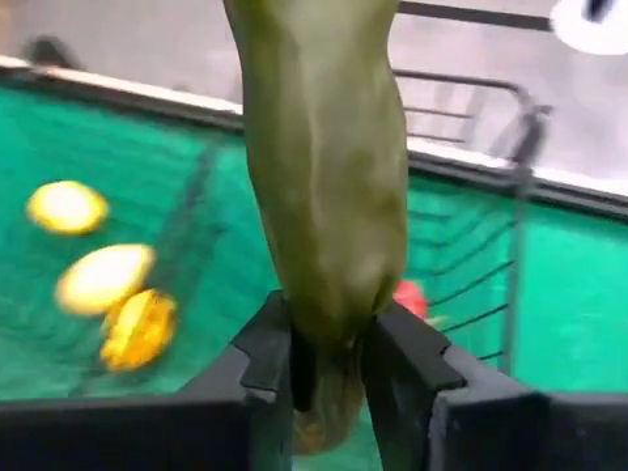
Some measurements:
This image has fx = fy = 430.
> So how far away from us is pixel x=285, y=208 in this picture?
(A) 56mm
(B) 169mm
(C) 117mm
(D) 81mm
(D)
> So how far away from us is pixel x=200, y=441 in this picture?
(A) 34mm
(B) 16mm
(A)
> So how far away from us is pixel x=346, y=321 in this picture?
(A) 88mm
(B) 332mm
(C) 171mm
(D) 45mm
(A)
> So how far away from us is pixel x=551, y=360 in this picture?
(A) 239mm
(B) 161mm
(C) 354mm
(C)
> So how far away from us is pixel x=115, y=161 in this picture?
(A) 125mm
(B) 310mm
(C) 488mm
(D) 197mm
(C)
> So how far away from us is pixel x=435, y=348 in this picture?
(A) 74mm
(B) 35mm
(A)
